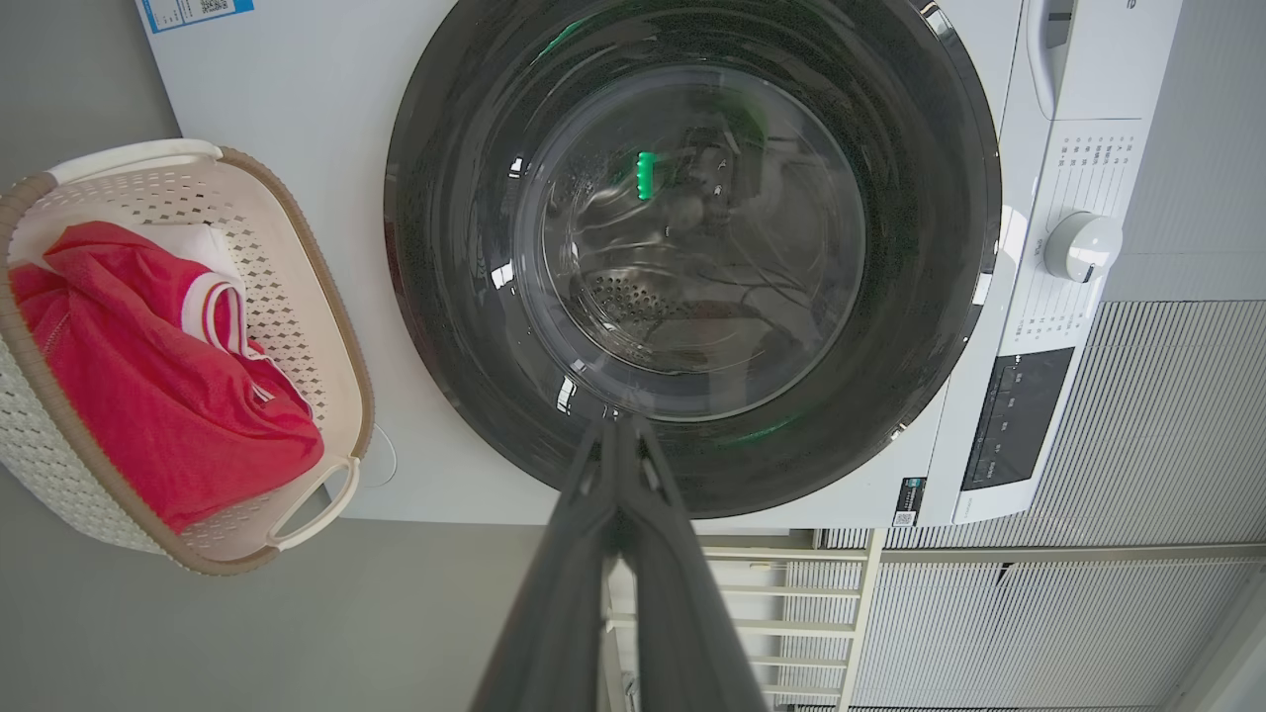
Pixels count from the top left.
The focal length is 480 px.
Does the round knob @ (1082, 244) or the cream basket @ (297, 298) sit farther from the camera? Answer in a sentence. Seen from the camera, of the round knob @ (1082, 244) and the cream basket @ (297, 298) the further one is the cream basket.
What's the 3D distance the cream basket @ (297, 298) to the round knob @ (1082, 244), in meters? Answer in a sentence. The estimated distance from the round knob @ (1082, 244) to the cream basket @ (297, 298) is 0.635 meters.
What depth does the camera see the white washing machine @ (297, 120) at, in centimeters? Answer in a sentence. The depth of the white washing machine @ (297, 120) is 37.8 centimeters.
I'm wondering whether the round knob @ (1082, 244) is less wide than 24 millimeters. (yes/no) no
